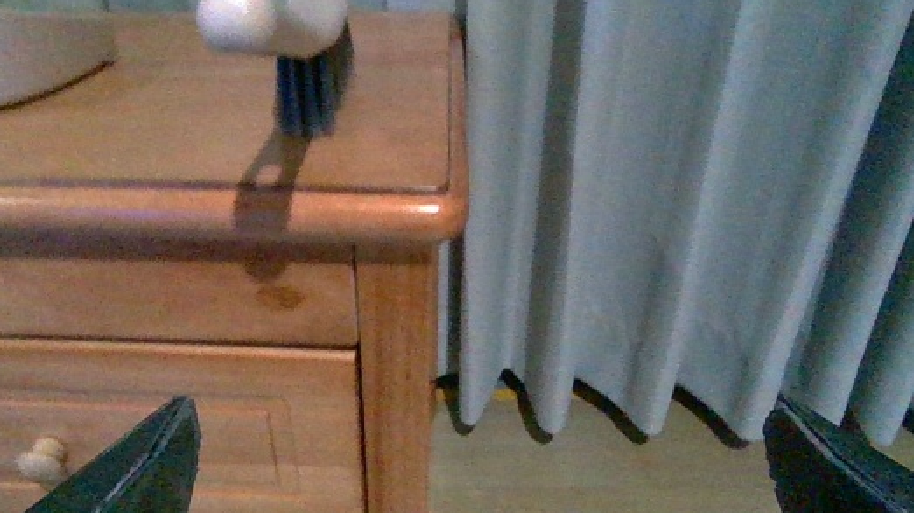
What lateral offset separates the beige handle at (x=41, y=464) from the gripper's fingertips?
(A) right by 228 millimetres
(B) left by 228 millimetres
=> B
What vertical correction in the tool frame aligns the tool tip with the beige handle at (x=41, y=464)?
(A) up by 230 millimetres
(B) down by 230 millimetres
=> B
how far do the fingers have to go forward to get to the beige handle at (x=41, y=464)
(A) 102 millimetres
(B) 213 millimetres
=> B
